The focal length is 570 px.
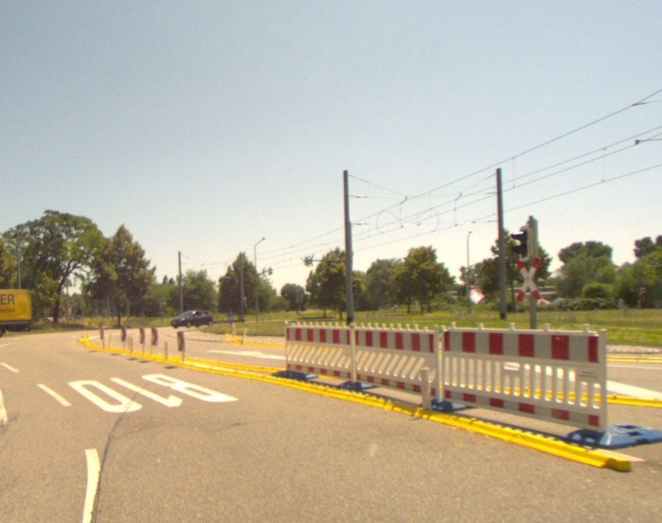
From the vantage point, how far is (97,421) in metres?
7.70

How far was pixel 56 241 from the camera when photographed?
58.3 meters

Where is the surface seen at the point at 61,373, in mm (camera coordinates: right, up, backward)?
(-6741, -2773, -12984)

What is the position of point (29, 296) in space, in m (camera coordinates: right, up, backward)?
(-22.43, -2.36, -38.28)

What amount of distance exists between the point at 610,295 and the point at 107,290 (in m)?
63.7

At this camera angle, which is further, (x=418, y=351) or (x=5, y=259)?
(x=5, y=259)

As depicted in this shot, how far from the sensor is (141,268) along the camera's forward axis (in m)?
60.8

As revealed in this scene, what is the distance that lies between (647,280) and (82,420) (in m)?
90.6

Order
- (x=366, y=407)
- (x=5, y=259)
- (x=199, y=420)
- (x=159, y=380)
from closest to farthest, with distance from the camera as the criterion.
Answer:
(x=199, y=420), (x=366, y=407), (x=159, y=380), (x=5, y=259)

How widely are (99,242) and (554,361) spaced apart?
5833 centimetres

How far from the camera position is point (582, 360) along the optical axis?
21.2 ft

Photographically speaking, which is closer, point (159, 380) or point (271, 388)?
point (271, 388)

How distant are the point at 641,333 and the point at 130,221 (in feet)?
178

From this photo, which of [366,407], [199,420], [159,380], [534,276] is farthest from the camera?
[534,276]

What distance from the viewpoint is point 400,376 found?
1206cm

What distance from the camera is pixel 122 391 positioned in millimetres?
9965

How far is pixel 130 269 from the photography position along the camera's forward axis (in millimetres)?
56347

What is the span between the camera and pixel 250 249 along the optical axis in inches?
2767

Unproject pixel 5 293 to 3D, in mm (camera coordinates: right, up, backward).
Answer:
(-23686, -2062, -37072)

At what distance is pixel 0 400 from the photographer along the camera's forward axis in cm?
926

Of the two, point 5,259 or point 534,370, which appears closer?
point 534,370

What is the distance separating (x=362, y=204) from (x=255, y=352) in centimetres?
1834

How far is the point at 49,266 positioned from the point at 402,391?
196 ft
